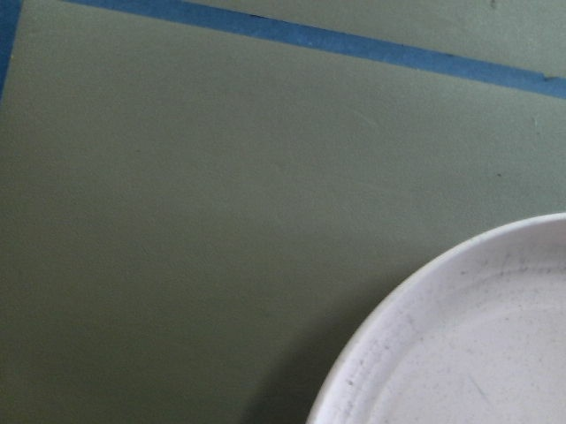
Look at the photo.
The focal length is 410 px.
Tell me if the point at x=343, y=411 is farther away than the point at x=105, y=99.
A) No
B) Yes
A
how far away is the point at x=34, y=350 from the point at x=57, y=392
1.9 cm.
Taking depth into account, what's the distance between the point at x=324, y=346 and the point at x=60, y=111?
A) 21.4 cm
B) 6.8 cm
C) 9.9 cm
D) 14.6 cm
D
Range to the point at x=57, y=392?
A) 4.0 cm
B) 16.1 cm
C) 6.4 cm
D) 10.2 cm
B
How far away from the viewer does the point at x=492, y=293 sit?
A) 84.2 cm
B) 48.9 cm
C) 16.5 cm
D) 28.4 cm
C
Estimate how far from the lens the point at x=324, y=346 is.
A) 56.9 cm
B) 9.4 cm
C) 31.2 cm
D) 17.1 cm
D
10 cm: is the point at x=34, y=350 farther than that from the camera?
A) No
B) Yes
B
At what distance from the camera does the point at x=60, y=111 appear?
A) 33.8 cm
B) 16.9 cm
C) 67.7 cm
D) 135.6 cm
B
